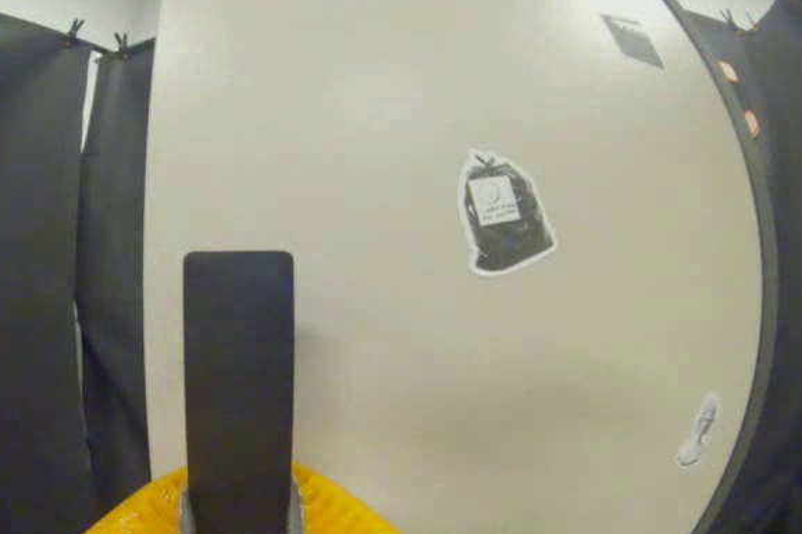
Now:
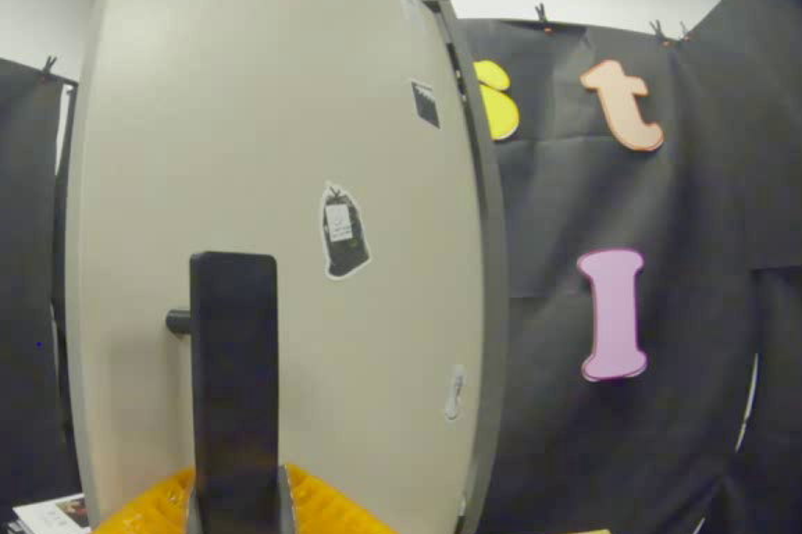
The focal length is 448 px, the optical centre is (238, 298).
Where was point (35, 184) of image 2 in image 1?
[57, 162]
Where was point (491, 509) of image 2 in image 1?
hidden
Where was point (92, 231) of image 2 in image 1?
moved
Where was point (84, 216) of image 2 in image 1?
moved
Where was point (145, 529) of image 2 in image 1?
on the gripper
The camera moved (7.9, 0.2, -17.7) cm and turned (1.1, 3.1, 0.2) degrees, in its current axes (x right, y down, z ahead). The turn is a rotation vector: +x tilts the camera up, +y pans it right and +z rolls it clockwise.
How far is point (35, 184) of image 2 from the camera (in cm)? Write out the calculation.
In image 1: (57, 162)
Lens distortion: too large to triangulate
Depth by eye ≈ 109.6 cm
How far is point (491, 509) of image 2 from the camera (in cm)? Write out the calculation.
In image 1: hidden, so can't triangulate
Depth by eye ≈ 79.6 cm
